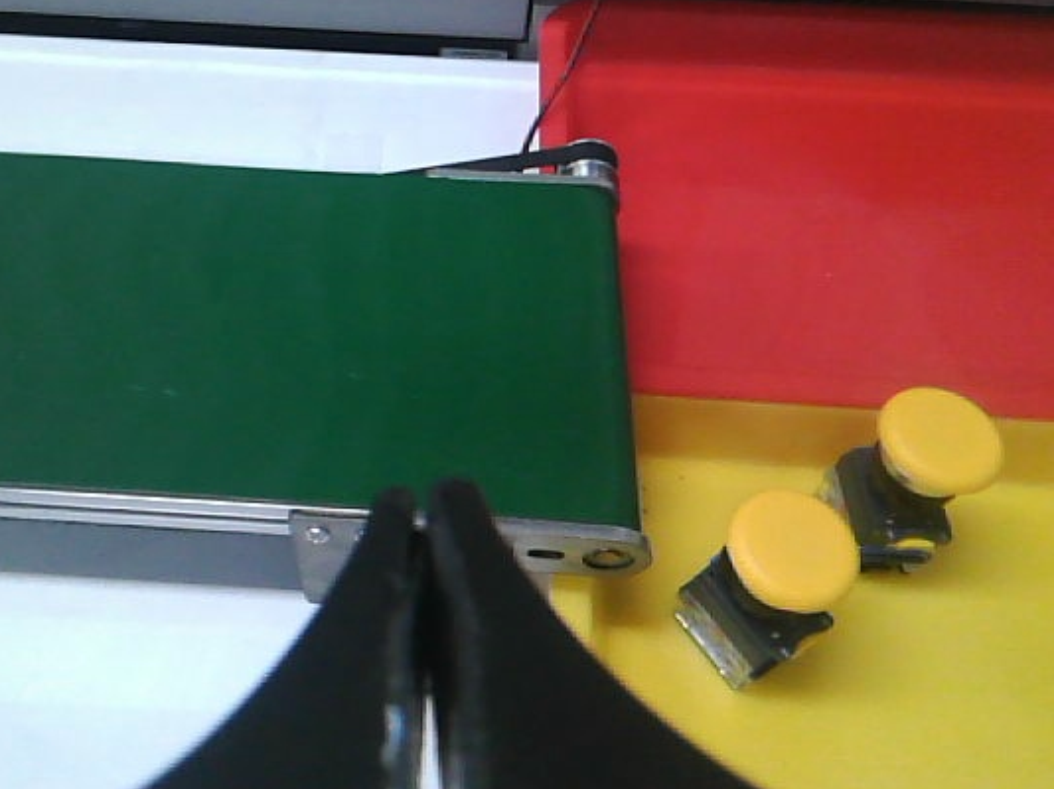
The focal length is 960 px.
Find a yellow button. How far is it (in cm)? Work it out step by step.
Pixel: (792, 547)
Edge pixels: (750, 591), (832, 509)
Size in pixels = √((832 - 750)² + (591 - 509)²) = 116 px
Physical size ≈ 3.7 cm
Distance from the camera = focal length · physical size / size in pixels = 960 · 3.7 / 116 = 30.6 cm
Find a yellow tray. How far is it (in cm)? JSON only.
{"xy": [924, 693], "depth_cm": 33.8}
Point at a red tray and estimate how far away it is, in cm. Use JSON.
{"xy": [837, 176], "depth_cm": 49.7}
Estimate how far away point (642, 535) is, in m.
0.307
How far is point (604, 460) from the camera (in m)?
0.321
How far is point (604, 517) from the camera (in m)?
0.308
